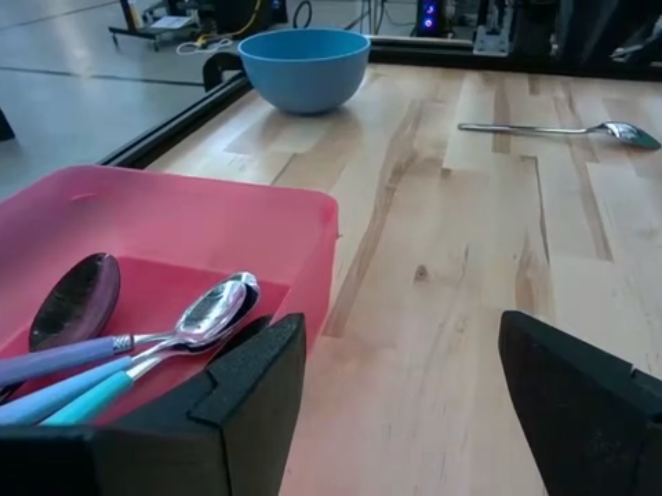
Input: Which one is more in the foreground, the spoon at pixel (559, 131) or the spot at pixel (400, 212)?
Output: spot at pixel (400, 212)
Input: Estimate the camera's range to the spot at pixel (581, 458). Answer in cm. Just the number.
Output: 7.1
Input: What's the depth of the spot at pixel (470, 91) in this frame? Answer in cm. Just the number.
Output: 57.6
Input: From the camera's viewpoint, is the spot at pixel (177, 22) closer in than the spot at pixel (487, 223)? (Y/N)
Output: N
